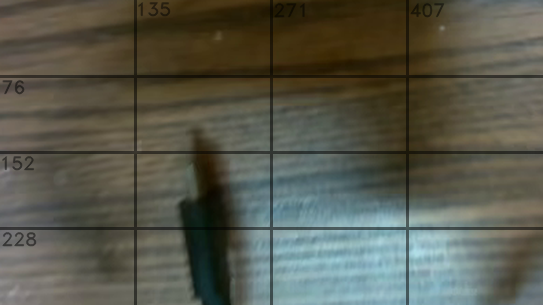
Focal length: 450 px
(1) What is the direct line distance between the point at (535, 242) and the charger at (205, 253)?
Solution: 7.5 centimeters
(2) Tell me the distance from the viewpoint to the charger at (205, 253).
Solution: 10.1 centimeters
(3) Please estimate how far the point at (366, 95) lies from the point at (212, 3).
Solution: 3.4 centimeters
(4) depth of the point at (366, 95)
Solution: 8.9 centimeters
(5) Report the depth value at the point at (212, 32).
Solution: 8.8 centimeters
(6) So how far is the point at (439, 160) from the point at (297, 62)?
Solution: 3.6 centimeters
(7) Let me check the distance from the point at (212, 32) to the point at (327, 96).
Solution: 2.6 centimeters
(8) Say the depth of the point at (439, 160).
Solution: 9.2 centimeters
